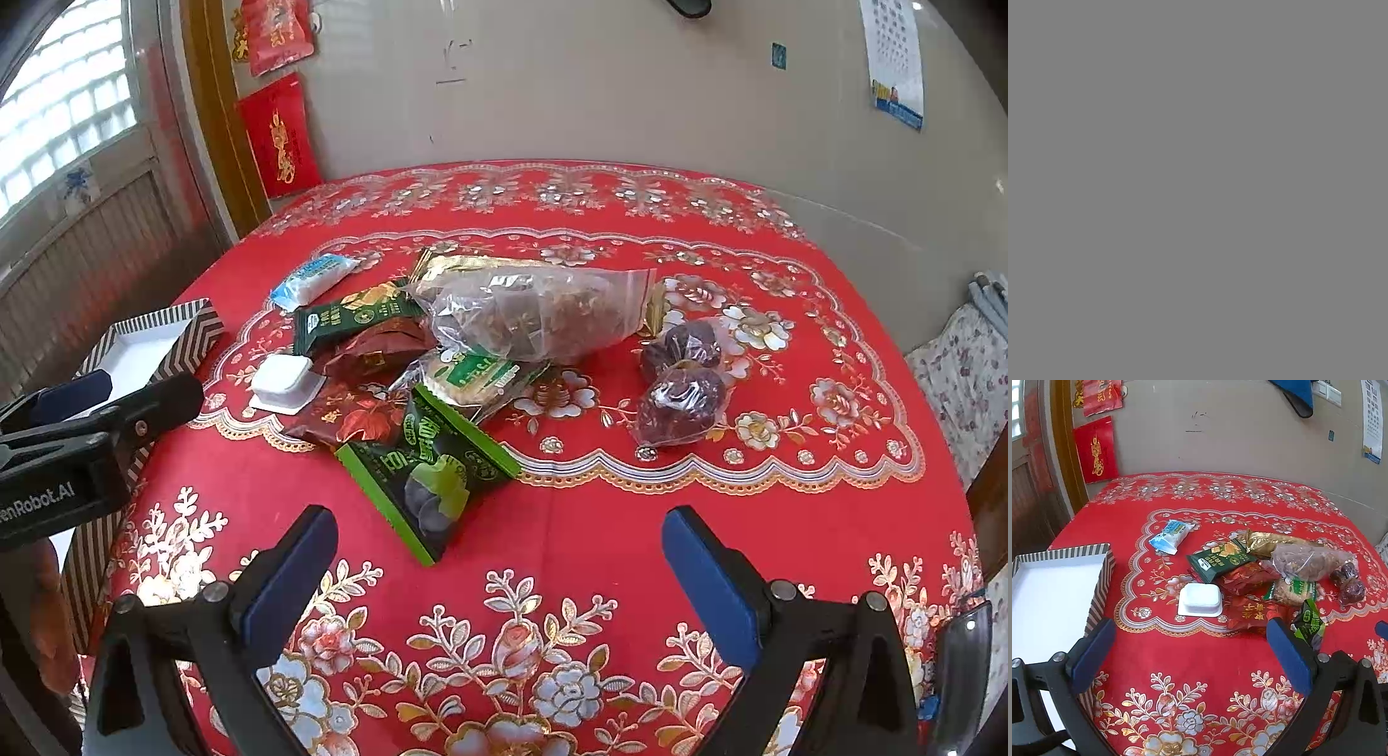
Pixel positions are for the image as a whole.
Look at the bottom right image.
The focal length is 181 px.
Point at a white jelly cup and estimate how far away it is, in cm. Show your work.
Location: (1200, 598)
Edges: (1199, 617), (1201, 583)
Apparent size = √((1201 - 1199)² + (617 - 583)²) = 34 px
Actual size ≈ 4.0 cm
Distance from the camera = focal length × actual size / apparent size = 181 × 4.0 / 34 = 21.3 cm
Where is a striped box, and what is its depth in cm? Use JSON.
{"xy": [1101, 581], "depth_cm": 20.1}
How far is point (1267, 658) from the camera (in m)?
0.166
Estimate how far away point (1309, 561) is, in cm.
19.7
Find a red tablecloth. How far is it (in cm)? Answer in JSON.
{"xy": [1187, 656], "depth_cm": 17.1}
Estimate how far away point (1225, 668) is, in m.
0.162
